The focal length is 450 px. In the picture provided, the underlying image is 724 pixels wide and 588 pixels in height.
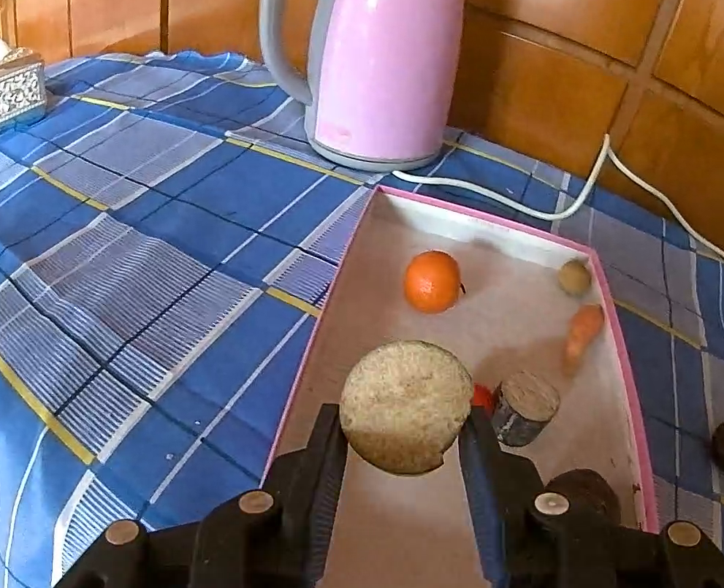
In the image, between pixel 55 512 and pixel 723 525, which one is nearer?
pixel 55 512

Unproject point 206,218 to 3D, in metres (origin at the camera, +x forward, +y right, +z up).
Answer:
(0.340, -0.125, 0.059)

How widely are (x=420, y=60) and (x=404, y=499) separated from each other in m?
0.342

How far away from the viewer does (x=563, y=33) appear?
418 mm

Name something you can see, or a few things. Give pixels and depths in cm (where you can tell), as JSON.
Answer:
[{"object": "pink-rimmed shallow tray", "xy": [630, 414], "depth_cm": 21.8}, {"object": "blue plaid bench", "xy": [112, 258], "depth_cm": 29.3}, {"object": "pink kettle", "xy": [383, 46], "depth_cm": 34.1}, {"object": "round tan rough-skinned fruit", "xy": [408, 407], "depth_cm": 10.1}, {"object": "white cord", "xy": [580, 199]}]

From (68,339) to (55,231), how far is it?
133 millimetres

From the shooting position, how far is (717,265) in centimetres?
38.7

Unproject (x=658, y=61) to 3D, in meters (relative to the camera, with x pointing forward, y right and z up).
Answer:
(0.379, 0.332, 0.269)

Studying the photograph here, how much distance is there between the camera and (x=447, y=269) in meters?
0.266

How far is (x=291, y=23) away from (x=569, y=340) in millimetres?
565

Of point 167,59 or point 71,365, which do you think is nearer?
point 71,365

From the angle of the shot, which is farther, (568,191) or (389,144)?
(568,191)

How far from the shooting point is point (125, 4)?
2.152ft

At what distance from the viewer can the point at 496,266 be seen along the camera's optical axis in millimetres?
334

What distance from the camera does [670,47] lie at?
36.0cm

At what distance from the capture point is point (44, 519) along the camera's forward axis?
0.545 feet

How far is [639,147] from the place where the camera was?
44.8 centimetres

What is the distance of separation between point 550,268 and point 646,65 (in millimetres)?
303
